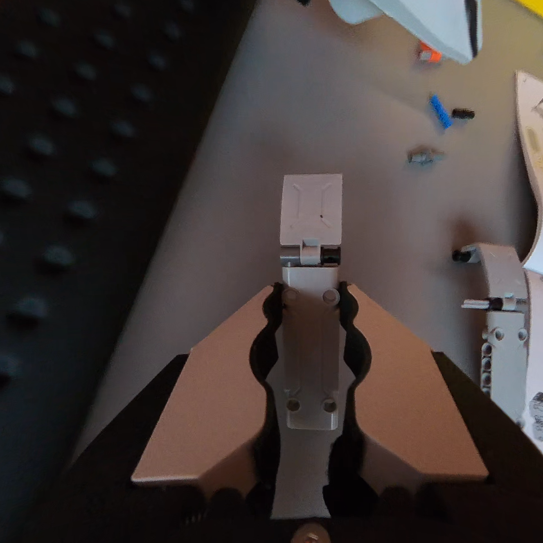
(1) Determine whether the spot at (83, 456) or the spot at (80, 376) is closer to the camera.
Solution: spot at (83, 456)
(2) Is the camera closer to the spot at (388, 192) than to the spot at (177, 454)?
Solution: No
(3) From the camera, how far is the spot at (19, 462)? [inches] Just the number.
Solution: 4.6
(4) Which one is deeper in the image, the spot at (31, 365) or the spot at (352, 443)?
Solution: spot at (31, 365)
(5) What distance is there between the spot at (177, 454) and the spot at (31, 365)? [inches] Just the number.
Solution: 3.5
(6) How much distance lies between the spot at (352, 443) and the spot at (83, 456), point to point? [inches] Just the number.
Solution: 2.2
